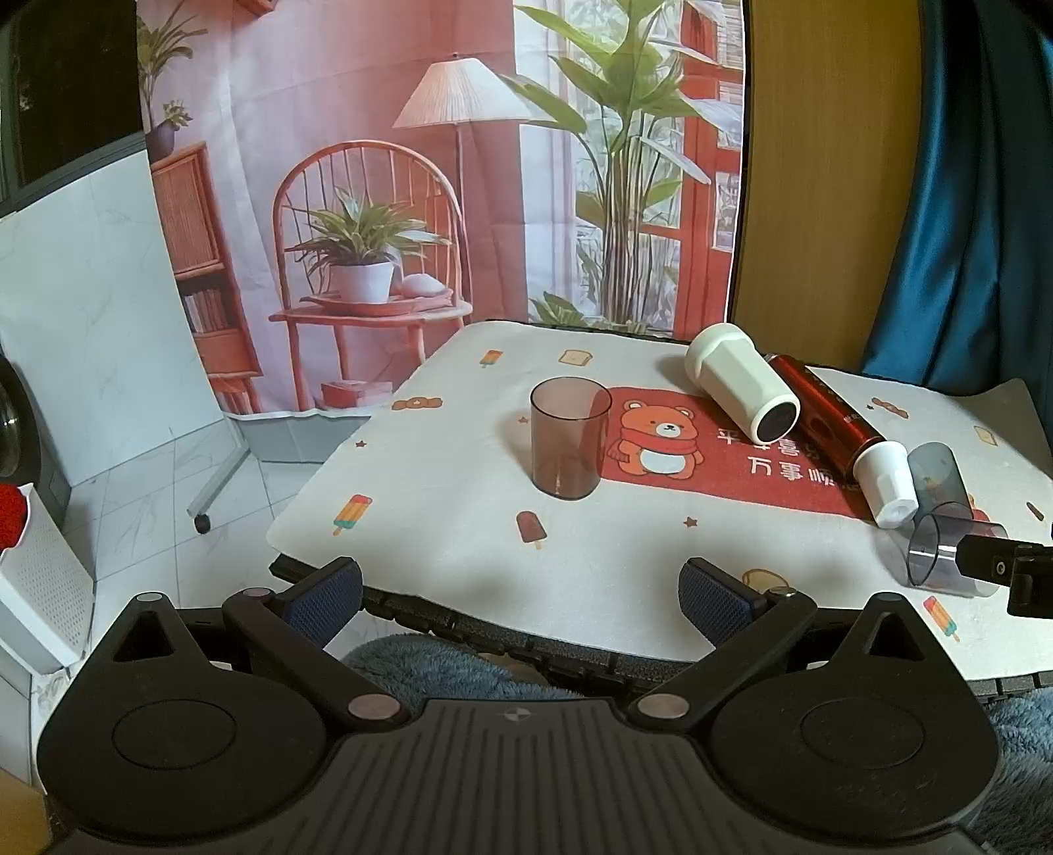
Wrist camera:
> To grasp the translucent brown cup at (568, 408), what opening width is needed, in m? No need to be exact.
0.06
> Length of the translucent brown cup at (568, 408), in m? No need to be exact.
0.11
